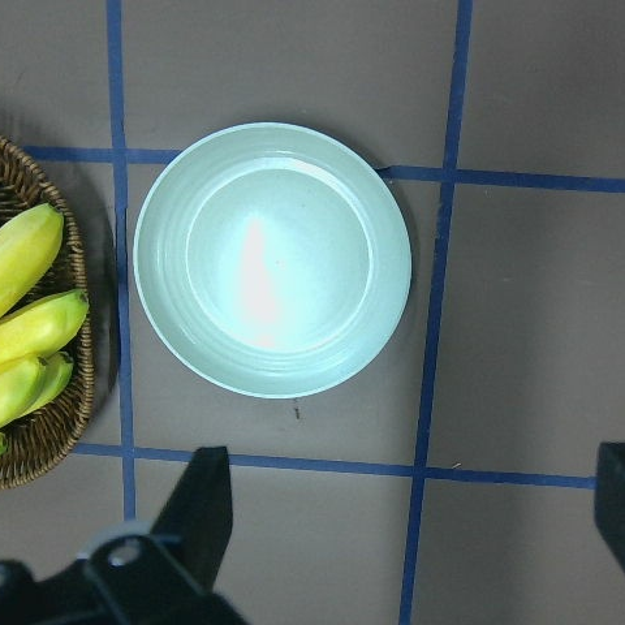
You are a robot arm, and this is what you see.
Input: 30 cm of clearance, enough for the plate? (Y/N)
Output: Y.
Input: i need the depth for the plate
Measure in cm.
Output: Roughly 44.6 cm.
